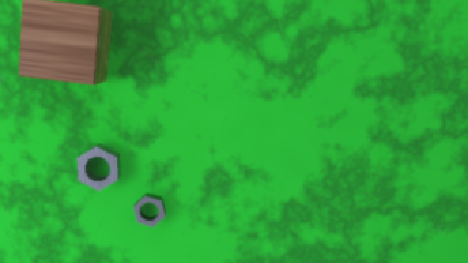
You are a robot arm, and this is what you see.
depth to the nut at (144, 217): 14 inches
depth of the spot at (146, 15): 14 inches
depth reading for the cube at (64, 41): 12 inches
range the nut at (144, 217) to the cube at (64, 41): 5 inches
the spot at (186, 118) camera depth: 14 inches
